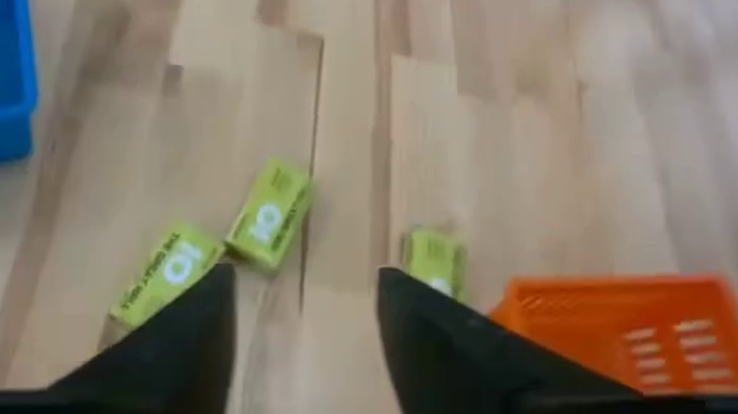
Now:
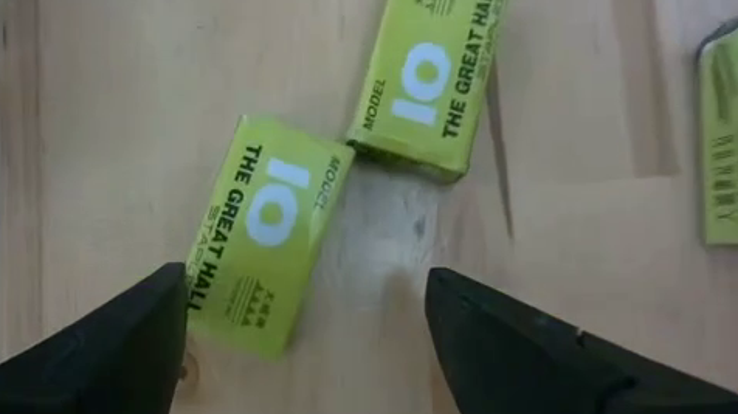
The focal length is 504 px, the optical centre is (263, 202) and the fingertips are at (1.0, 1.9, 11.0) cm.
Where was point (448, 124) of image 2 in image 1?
[274, 245]
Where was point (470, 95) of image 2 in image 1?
[287, 233]
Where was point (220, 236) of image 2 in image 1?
[148, 274]
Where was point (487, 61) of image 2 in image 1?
[299, 219]
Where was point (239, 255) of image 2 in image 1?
[155, 285]
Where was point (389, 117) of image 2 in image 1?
[247, 234]
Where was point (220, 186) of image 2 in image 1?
[154, 250]
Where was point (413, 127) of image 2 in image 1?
[257, 242]
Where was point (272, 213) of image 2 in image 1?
[177, 267]
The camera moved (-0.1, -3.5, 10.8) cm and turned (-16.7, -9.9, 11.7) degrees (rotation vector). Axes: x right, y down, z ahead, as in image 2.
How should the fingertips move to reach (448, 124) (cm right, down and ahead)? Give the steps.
Match in image 1: (274, 245)
Lens distortion: small
Without the rotation = (274, 245) rotated by (16.7, 9.9, -11.7) degrees = (357, 84)
Disparity in x = 357 - 448 = -91 px
Pixels from centre = 357 - 263 = 94 px
Depth = (focal length * move right - pixels from centre * move ahead) / disparity = (504 * (-0.1) - 94 * 10.8) / (-91) = (-50.4 - 1015.2) / (-91) = -1065.6 / (-91) = 11.7 cm
Right of the camera = (x - centre x) * depth / focal length = (448 - 263) * 11.7 / 504 = 4.3 cm
Down from the camera = (y - centre y) * depth / focal length = (124 - 202) * 11.7 / 504 = -1.8 cm
Offset = (right, down, depth) - fingertips = (4.3, -1.8, 11.7) - (1.0, 1.9, 11.0) = (3.3, -3.7, 0.7) cm
Between the fingers? no
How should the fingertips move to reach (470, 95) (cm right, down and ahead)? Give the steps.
Match in image 1: (287, 233)
Lens distortion: small
Without the rotation = (287, 233) rotated by (16.7, 9.9, -11.7) degrees = (368, 68)
Disparity in x = 368 - 470 = -102 px
Pixels from centre = 368 - 263 = 105 px
Depth = (focal length * move right - pixels from centre * move ahead) / disparity = (504 * (-0.1) - 105 * 10.8) / (-102) = (-50.4 - 1134) / (-102) = -1184.4 / (-102) = 11.6 cm
Right of the camera = (x - centre x) * depth / focal length = (470 - 263) * 11.6 / 504 = 4.8 cm
Down from the camera = (y - centre y) * depth / focal length = (95 - 202) * 11.6 / 504 = -2.5 cm
Offset = (right, down, depth) - fingertips = (4.8, -2.5, 11.6) - (1.0, 1.9, 11.0) = (3.8, -4.4, 0.6) cm
Between the fingers? no
